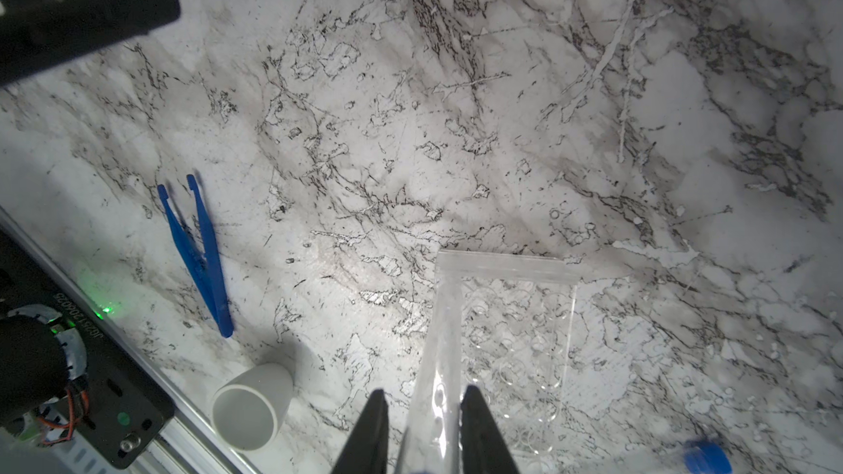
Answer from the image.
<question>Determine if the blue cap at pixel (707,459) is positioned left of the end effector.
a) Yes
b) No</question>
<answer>b)</answer>
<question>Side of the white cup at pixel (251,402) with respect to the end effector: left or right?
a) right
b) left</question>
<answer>b)</answer>
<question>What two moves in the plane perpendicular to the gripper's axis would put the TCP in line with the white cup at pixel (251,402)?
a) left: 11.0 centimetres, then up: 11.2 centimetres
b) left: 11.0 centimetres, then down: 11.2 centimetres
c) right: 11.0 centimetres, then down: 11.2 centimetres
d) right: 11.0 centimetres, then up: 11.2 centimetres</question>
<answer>b)</answer>
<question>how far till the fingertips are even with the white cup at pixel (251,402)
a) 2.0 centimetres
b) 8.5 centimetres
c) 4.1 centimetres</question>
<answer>b)</answer>
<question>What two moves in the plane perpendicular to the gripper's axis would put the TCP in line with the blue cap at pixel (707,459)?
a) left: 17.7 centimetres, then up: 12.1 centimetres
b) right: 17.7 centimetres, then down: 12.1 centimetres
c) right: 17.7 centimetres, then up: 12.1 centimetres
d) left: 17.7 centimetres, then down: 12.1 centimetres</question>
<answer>b)</answer>
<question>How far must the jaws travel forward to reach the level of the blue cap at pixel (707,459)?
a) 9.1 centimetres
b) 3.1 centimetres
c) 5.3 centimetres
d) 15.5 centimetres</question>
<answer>c)</answer>
